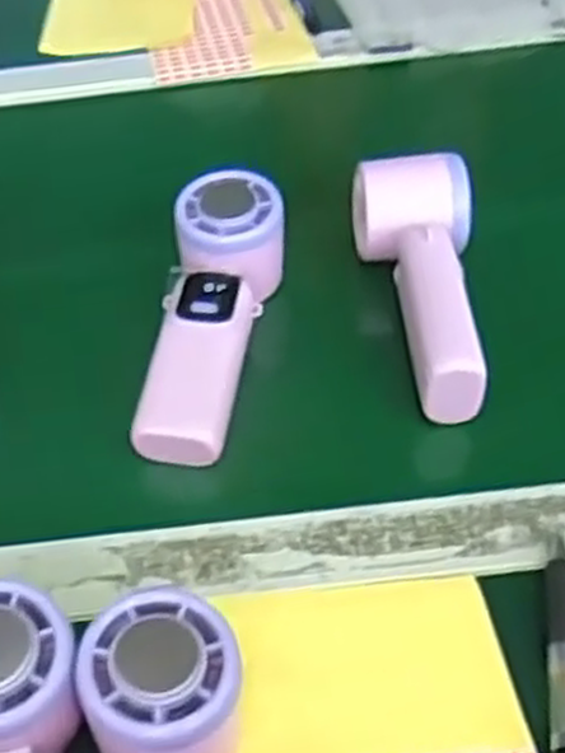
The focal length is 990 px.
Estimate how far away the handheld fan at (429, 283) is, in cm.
49.7
